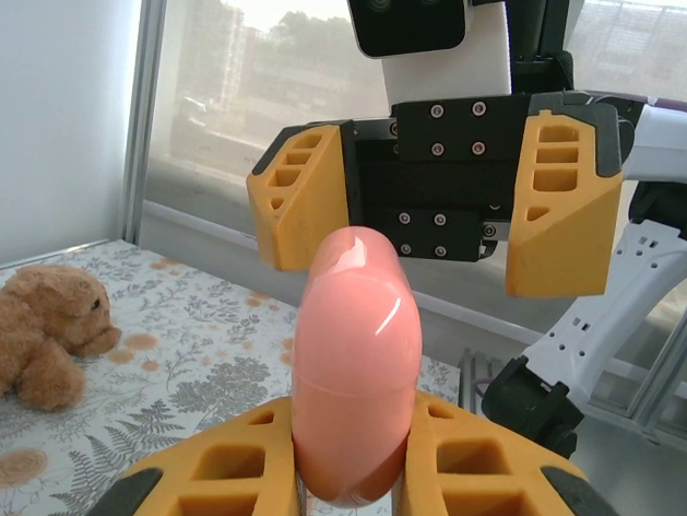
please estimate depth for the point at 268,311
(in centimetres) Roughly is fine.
74 centimetres
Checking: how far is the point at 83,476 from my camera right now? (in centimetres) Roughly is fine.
37 centimetres
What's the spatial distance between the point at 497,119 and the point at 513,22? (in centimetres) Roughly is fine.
8 centimetres
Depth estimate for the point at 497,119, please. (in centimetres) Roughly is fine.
16 centimetres
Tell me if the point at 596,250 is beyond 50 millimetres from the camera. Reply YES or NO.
YES
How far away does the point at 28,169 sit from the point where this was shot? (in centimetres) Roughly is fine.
70 centimetres
